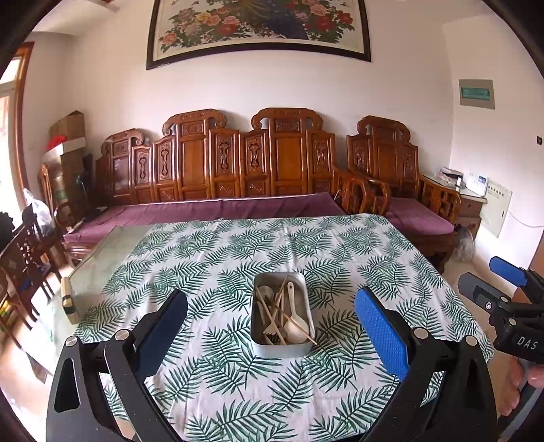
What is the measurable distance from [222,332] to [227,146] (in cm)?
130.9

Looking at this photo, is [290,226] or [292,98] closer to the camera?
[290,226]

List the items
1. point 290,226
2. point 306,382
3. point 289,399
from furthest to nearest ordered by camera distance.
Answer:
point 290,226, point 306,382, point 289,399

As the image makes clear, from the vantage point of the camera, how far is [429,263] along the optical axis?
1.907 ft

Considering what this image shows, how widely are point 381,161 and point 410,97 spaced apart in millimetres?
733

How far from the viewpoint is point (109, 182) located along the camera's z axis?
1423mm

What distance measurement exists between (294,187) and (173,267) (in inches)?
43.04

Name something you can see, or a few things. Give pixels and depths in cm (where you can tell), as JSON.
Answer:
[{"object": "grey metal tray", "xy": [263, 350], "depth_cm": 34.0}, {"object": "carved wooden sofa", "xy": [238, 163], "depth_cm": 143.4}, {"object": "glass-topped table", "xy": [99, 258]}, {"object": "leaf-print tablecloth", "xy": [220, 251], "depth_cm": 68.9}]

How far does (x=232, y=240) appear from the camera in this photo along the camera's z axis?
0.75 m

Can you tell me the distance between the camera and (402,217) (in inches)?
43.13

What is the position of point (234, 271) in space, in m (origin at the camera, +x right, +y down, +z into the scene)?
(-0.109, 0.116, 0.598)

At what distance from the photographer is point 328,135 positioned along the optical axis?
4.554ft

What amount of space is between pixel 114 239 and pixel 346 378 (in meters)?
0.99

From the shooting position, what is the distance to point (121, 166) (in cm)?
139.5

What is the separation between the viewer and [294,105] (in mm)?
1338

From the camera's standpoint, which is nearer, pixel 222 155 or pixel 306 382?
pixel 306 382

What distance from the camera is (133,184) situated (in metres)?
1.44

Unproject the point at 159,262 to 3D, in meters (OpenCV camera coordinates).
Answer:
(-0.377, 0.104, 0.628)
